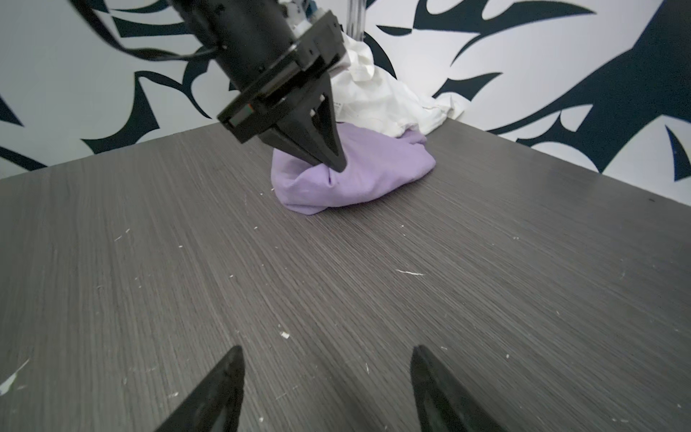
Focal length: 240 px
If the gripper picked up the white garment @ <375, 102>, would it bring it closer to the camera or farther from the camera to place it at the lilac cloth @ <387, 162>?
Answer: closer
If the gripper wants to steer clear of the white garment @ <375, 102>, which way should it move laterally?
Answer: left
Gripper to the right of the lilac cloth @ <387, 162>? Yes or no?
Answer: no
